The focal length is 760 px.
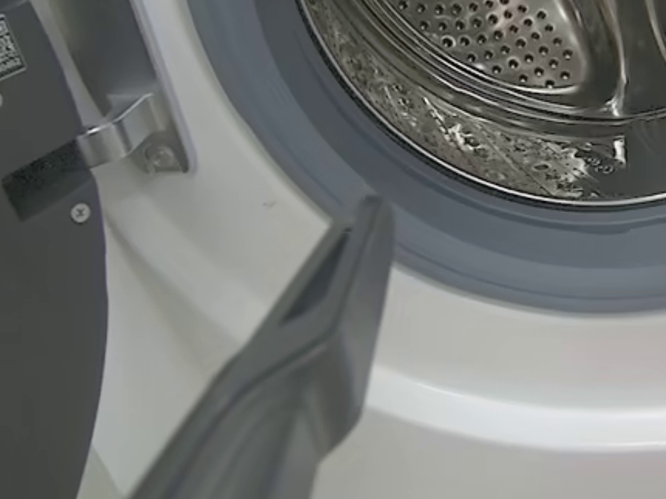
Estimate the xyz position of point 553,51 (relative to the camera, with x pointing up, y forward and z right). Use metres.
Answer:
(0.186, 0.690, 0.202)

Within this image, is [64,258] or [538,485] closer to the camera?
[64,258]

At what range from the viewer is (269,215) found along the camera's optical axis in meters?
0.399

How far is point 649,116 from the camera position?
0.686 m

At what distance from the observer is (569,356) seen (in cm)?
40.2

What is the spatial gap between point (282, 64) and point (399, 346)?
0.164m

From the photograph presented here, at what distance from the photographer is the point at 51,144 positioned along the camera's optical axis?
329 millimetres

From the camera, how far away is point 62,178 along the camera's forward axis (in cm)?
33.8

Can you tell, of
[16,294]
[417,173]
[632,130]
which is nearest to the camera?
[16,294]

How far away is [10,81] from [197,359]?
18.2 cm

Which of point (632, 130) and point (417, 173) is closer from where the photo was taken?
point (417, 173)

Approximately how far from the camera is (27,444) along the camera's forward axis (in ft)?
1.126

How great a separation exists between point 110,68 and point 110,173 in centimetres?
5.2

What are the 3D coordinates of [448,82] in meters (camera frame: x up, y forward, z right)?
(0.161, 0.732, 0.107)

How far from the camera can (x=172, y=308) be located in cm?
42.4

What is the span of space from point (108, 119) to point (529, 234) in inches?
8.12

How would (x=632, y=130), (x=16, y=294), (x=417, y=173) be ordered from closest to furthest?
(x=16, y=294) → (x=417, y=173) → (x=632, y=130)

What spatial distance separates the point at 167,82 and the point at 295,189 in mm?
73

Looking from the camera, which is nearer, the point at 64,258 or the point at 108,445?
the point at 64,258

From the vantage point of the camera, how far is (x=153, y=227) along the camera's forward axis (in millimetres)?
412

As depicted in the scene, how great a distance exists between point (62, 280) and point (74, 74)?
91 mm

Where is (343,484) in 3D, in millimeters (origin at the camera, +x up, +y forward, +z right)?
(-137, 479, 8)

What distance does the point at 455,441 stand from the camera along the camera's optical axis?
0.432 metres
